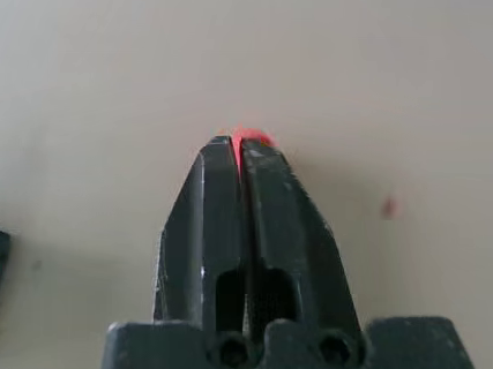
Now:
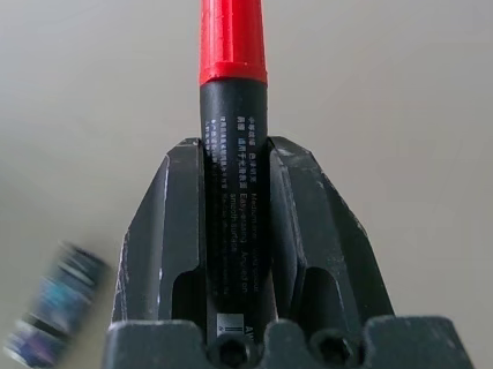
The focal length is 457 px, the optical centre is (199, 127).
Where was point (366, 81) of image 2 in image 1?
out of view
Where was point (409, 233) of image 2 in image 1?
[328, 114]
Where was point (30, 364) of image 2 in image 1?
out of view
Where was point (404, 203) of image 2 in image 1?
[316, 85]
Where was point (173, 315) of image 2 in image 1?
on the gripper
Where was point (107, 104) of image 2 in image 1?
out of view
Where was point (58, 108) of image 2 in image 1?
out of view
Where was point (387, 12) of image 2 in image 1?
out of view
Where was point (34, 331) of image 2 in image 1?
out of view
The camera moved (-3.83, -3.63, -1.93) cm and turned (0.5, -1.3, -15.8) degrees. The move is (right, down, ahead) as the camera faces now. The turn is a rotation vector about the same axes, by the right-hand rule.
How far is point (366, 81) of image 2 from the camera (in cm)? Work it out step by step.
Match in image 1: out of view, so can't triangulate
Depth by eye ≈ 23.2 cm
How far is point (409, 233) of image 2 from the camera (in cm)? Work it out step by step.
Match in image 1: (328, 114)
Lens distortion: small
Corrected for the turn = (328, 114) rotated by (-0.5, 1.3, 15.8) degrees = (337, 155)
Disparity in y = 155 - 233 = -78 px
Pixels from centre = 155 - 127 = 28 px
Depth = (focal length × move down - pixels from centre × move ahead) / disparity = (457 × (-3.63) - 28 × (-1.93)) / (-78) = (-1658.91 - (-54.04)) / (-78) = -1604.87 / (-78) = 20.6 cm
